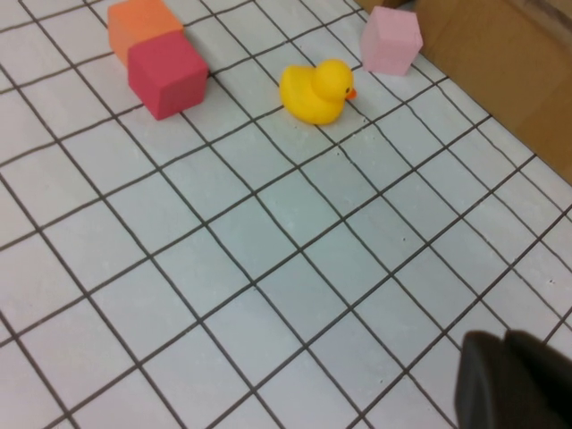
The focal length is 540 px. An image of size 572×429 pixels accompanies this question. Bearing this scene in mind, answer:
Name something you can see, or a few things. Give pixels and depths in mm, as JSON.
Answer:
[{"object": "pink cube", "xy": [391, 40], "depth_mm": 410}, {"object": "yellow duck", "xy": [315, 92], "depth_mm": 379}]

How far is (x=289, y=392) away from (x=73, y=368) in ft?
0.370

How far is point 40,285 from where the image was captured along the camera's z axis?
0.955 feet

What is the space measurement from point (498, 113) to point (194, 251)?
0.279 m

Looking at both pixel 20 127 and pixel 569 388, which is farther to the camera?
pixel 20 127

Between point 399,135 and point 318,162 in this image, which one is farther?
point 399,135

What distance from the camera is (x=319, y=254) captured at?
34.4cm

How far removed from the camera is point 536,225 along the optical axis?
0.407m

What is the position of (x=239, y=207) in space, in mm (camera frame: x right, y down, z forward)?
(-29, -12, 345)

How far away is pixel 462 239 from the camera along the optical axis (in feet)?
1.251

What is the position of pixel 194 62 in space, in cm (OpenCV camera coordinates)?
(-5.7, -10.6, 34.9)

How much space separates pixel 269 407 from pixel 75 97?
22.9 centimetres

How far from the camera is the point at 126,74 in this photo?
1.224ft

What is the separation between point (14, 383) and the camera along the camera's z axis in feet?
0.871

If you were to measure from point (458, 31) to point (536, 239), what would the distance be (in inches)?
6.76

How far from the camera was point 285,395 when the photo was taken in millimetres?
296

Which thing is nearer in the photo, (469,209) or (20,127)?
(20,127)

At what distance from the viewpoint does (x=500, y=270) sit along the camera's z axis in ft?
1.239
